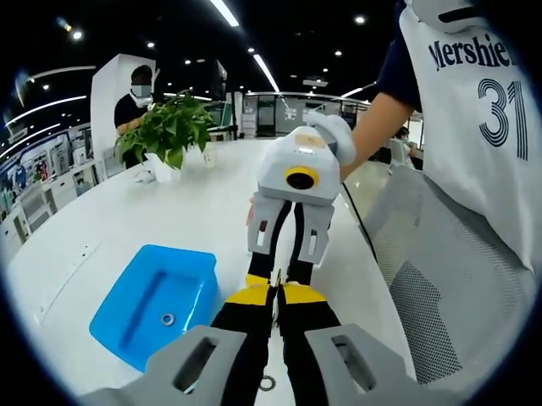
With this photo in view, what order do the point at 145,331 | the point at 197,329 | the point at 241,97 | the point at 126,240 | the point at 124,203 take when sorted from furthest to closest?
the point at 241,97 → the point at 124,203 → the point at 126,240 → the point at 145,331 → the point at 197,329

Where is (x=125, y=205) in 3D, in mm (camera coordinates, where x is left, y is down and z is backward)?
(467, 7, -422)

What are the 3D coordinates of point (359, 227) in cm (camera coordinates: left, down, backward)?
(-18.9, 5.1, -36.0)

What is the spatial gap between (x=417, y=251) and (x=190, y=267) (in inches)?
14.10

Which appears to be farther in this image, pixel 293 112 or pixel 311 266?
pixel 293 112

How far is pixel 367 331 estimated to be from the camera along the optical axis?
6.02 inches

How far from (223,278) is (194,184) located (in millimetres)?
432

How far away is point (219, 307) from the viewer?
0.628 feet

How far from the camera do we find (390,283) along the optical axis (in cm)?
24.5

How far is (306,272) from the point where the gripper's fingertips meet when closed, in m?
0.05

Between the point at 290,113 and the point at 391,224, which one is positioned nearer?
the point at 391,224

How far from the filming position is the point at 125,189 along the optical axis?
1.804ft

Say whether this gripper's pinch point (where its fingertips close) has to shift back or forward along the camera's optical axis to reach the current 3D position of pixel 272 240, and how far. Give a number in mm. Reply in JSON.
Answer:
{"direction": "forward", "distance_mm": 57}

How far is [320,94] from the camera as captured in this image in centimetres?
518.5

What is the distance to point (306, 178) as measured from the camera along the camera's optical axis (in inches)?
5.61

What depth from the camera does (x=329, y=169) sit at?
13.6 centimetres

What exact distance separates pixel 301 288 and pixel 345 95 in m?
6.72

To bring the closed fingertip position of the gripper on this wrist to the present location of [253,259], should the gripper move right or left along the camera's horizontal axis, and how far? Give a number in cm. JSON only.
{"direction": "left", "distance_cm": 2.2}

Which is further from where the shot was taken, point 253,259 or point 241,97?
point 241,97

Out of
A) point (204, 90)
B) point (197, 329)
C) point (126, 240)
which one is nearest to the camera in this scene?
point (197, 329)

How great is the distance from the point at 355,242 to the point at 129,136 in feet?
2.41

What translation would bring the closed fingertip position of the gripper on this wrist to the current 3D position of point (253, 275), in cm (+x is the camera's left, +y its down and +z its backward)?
(2.2, 0.7, -3.9)

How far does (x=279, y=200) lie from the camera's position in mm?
185

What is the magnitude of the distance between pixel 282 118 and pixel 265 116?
1.854 feet

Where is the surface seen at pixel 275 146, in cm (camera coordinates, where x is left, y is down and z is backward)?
(-0.2, -4.6, -13.8)

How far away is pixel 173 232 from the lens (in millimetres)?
329

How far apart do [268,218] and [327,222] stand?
2.35 inches
